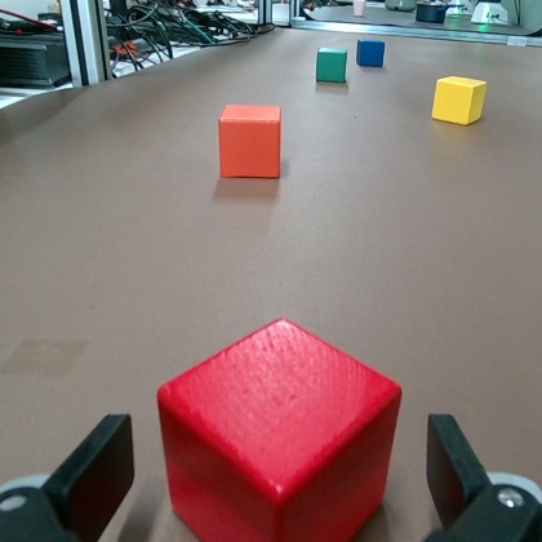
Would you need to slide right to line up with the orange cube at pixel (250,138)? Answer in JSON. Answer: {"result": false}
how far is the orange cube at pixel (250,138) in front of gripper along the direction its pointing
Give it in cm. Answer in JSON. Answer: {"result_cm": 24.8}
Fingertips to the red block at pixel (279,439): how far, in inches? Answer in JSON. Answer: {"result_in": 2.0}
